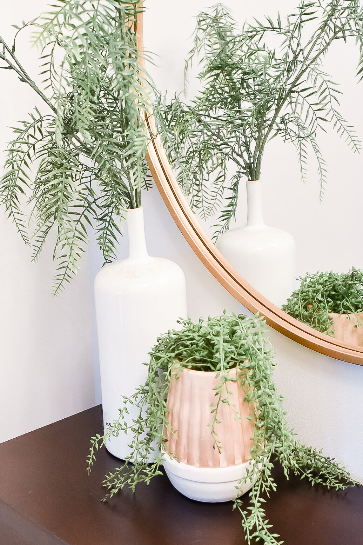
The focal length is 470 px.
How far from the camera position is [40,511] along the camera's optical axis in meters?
0.66

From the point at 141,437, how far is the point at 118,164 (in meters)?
0.47

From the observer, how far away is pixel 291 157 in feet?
2.19

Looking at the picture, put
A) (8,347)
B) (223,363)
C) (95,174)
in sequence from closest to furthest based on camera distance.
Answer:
(223,363) → (95,174) → (8,347)

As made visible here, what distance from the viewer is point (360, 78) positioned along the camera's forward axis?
0.61m

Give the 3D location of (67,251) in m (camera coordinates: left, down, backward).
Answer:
(0.25, -0.05, -1.03)

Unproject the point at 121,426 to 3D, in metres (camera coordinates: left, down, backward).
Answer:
(0.08, 0.22, -0.66)

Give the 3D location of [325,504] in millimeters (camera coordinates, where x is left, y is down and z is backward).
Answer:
(-198, 319, -648)

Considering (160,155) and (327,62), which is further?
(160,155)

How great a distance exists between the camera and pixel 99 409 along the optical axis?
981mm

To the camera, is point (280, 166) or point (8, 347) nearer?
point (280, 166)

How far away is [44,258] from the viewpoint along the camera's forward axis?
101 cm

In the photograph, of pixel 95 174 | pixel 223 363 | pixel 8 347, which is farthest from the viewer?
pixel 8 347

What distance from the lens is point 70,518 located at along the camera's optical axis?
2.10 ft

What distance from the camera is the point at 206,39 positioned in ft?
2.48

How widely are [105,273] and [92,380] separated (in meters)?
0.48

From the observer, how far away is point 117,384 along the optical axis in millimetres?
744

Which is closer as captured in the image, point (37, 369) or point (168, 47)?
point (168, 47)

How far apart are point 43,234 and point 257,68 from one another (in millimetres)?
541

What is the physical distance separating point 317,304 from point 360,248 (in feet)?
0.38

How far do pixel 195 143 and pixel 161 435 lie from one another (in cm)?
46

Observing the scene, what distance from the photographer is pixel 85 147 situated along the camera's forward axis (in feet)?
2.38

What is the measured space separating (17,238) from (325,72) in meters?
0.65
